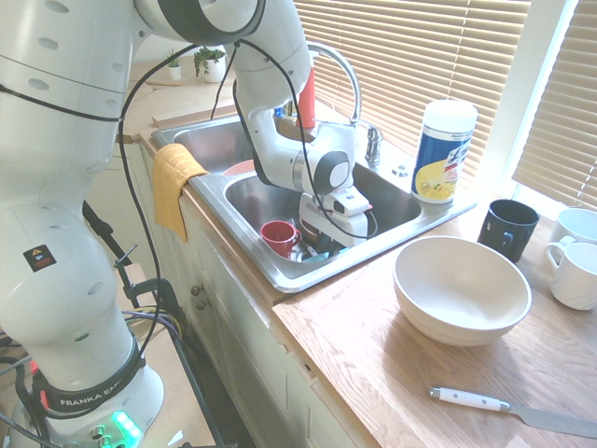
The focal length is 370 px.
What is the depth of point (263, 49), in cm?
45.6
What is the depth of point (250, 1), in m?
0.34
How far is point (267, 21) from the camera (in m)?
0.43
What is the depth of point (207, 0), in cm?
31.8
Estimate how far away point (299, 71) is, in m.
0.50
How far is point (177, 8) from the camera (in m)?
0.32
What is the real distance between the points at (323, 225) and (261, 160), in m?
0.23
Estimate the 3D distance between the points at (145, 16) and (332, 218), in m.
0.54
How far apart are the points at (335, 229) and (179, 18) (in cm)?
55.1
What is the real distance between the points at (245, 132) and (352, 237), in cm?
30.2
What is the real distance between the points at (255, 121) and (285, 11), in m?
0.21
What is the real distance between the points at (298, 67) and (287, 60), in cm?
2.3
